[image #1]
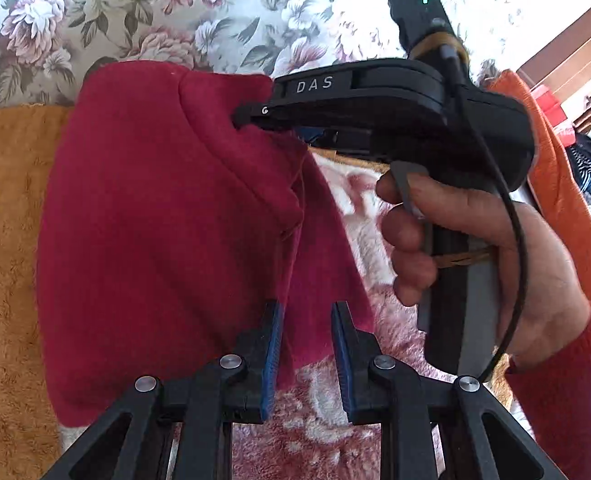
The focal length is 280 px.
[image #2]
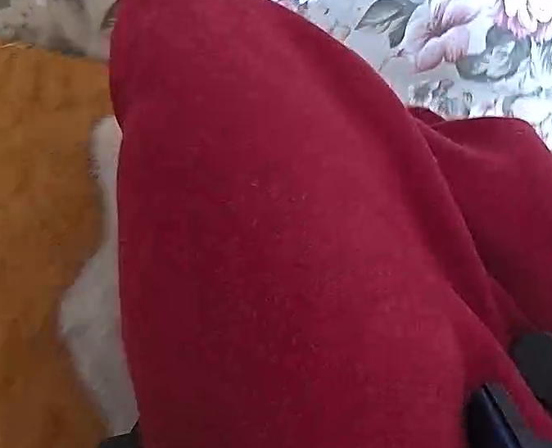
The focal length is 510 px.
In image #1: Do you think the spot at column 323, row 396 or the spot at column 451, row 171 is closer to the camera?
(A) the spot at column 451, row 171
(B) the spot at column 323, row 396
(A) the spot at column 451, row 171
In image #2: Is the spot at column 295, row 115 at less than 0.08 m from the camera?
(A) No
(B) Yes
(A) No
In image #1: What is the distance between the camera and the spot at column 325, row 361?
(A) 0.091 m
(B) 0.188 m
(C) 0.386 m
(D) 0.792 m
(B) 0.188 m
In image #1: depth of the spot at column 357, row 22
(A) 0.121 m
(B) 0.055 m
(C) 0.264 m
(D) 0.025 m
(C) 0.264 m
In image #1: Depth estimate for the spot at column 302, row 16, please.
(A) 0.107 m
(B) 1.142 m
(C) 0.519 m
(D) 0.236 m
(D) 0.236 m
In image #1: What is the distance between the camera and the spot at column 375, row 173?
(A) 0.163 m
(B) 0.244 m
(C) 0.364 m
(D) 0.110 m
(C) 0.364 m
